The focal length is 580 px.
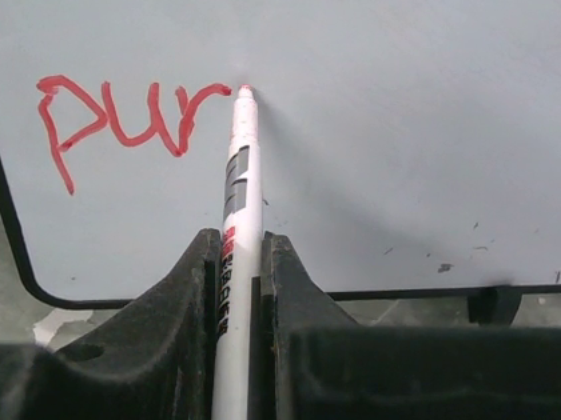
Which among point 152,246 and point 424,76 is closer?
point 424,76

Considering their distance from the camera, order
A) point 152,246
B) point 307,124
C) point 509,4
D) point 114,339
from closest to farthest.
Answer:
point 114,339, point 509,4, point 307,124, point 152,246

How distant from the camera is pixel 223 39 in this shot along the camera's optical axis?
0.18 m

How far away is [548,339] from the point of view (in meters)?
0.04

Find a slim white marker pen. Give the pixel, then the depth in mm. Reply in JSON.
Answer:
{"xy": [239, 160], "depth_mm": 160}

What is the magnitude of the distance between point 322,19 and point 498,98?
72 mm

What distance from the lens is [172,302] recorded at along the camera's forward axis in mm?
101

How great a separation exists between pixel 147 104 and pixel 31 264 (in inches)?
3.76

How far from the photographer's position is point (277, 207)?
0.23 meters

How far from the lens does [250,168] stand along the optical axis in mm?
158

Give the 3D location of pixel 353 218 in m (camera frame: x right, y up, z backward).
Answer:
(0.030, -0.003, -0.239)

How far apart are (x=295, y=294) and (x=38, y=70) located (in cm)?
12.9

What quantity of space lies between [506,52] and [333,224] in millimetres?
93

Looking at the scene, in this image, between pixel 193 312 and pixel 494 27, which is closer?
pixel 193 312

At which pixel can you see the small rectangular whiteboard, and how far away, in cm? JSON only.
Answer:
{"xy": [442, 127], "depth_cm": 21.1}

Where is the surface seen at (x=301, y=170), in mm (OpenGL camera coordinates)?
(8, 15, -220)

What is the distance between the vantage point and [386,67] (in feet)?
0.63

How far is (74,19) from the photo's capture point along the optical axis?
0.17m

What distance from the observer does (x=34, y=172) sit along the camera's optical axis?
211 millimetres
